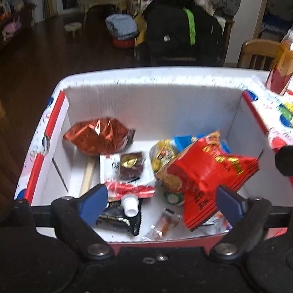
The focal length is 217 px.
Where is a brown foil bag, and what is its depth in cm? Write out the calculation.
Pixel: (99, 137)
Endpoints: (97, 118), (101, 154)
Apparent span = sqrt((101 - 97)**2 + (154 - 118)**2) = 36 px
Actual span ~ 5.1 cm
Distance from the camera = focal length * actual span / apparent span = 217 * 5.1 / 36 = 30.7 cm
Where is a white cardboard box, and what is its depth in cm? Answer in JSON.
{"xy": [155, 105], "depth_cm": 32.2}
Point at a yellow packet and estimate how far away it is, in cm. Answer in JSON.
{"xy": [164, 154], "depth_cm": 30.4}
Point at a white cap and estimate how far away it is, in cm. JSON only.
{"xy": [130, 201], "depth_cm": 24.3}
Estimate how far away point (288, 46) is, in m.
0.45
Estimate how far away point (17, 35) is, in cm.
284.2
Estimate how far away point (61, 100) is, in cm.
26.9
